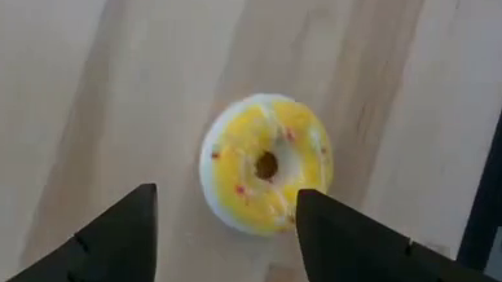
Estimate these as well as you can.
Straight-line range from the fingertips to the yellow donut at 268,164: 5 centimeters.
